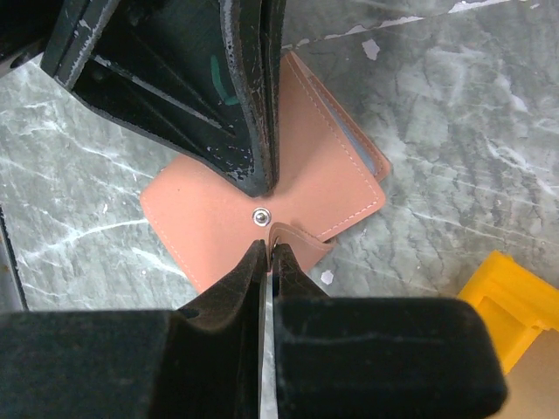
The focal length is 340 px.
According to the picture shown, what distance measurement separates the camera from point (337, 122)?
0.144 m

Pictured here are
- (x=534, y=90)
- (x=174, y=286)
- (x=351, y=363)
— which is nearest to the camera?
(x=351, y=363)

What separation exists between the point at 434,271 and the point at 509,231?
0.037 metres

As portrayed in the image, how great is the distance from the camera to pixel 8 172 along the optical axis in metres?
0.227

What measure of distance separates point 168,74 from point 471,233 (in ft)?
0.466

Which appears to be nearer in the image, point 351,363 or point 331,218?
point 351,363

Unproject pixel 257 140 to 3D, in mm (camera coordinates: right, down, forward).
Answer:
(-10, -23, 118)

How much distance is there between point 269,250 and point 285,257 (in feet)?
0.093

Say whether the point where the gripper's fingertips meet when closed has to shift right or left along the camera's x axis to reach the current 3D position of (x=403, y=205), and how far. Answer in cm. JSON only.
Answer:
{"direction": "right", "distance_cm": 5.8}

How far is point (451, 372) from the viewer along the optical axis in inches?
1.16

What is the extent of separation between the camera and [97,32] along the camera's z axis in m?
0.084

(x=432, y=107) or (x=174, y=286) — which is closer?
(x=432, y=107)

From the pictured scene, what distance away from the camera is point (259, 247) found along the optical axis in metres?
0.137

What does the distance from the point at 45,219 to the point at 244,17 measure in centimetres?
21.7

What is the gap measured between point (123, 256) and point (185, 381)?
200 millimetres

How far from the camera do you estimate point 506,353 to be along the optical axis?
12.1cm

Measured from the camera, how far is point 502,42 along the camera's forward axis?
5.45 inches

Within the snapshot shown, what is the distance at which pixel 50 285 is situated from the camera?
23.8 cm

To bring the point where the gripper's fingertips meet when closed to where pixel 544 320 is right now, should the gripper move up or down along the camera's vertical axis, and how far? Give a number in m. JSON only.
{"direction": "down", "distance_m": 0.020}

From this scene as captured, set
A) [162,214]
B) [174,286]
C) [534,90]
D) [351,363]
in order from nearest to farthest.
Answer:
1. [351,363]
2. [534,90]
3. [162,214]
4. [174,286]

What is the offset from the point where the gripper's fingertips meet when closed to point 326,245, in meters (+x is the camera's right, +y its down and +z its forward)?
(0.022, 0.001, 0.010)

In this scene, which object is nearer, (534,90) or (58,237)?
(534,90)

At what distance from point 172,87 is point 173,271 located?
0.425ft

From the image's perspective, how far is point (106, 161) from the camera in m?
0.204

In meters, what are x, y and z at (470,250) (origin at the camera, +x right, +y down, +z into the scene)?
(0.085, 0.020, 0.158)

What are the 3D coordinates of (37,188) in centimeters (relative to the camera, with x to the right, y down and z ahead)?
(-16.3, -1.2, 22.3)

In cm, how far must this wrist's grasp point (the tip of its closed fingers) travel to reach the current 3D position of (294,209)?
1.8
